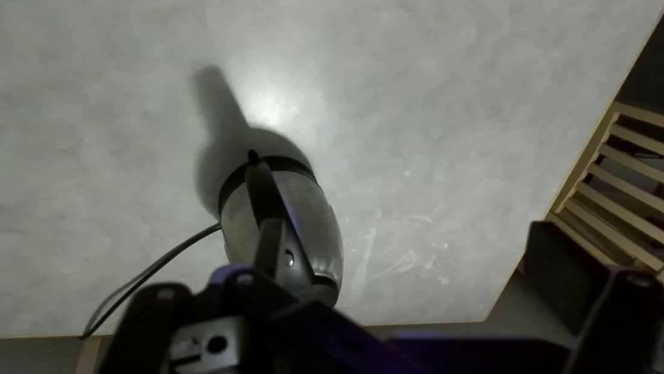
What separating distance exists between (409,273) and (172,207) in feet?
1.539

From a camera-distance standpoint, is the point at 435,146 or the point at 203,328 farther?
the point at 435,146

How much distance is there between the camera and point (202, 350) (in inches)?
4.42

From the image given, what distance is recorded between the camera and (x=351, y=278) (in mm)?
839

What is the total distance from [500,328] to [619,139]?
0.565m

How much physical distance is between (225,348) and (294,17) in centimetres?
51.5

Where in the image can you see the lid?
[321,294]

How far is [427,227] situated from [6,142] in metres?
0.656

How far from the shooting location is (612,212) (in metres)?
1.140

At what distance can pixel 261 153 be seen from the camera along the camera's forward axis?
0.649 meters

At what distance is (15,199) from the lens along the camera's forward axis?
58.1 cm

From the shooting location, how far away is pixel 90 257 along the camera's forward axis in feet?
2.160

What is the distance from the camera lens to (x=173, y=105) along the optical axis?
576 millimetres

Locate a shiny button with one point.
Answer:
[289,260]

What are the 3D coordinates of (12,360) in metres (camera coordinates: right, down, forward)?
(-0.515, 0.281, 0.712)

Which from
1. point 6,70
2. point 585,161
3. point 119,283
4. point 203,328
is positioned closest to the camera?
point 203,328

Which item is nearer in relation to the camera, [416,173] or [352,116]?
[352,116]

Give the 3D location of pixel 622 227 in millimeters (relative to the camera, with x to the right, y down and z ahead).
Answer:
(754, 106, 1169)

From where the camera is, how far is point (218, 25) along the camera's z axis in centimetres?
54.1

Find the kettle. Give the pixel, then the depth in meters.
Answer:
(316,223), 0.536 meters
